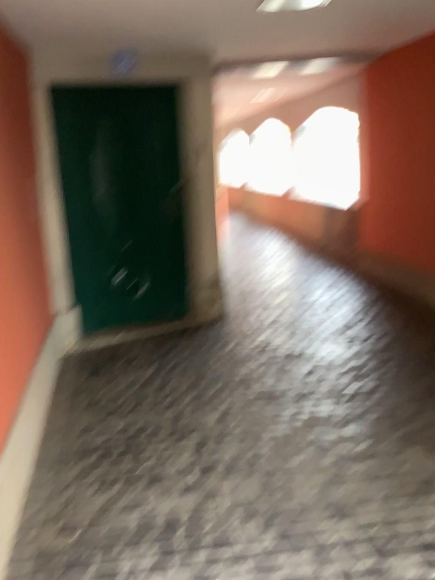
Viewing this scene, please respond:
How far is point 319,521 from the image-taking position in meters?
2.64

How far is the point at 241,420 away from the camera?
365cm

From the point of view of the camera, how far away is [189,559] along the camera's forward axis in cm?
243

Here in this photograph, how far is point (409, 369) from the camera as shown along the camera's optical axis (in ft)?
14.0

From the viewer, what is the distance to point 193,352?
4859mm

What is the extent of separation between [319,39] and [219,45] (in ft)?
2.29

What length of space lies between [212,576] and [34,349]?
7.40 ft

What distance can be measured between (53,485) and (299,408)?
55.4 inches

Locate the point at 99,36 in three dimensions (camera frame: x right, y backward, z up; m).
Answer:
(-0.68, -4.02, 1.44)

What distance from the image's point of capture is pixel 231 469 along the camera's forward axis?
310cm

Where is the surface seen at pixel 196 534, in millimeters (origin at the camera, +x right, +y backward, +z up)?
(-81, -2593, -931)

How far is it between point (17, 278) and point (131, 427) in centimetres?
100

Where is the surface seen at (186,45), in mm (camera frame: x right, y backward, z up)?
(-202, -4575, 1577)

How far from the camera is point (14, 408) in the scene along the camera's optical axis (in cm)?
317

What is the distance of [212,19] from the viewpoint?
3928 millimetres

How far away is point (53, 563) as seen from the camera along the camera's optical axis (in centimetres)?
245
